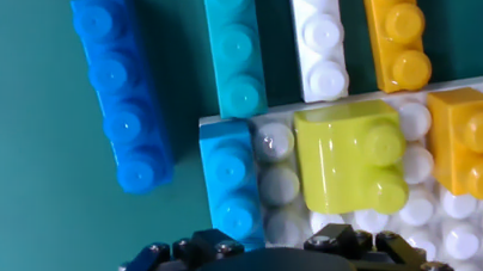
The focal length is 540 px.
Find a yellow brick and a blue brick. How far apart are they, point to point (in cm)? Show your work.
Yellow brick: at (468, 131), depth ≈ 33.2 cm
Blue brick: at (103, 12), depth ≈ 30.8 cm
Difference across the image ≈ 22.7 cm
Depth difference = 33.2 - 30.8 = 2.4 cm
Distance = √(difference across the image² + depth difference²) = √(22.7² + 2.4²) = 22.8 cm
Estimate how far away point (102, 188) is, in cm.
38.6
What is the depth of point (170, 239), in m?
0.40
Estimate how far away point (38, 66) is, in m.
0.37
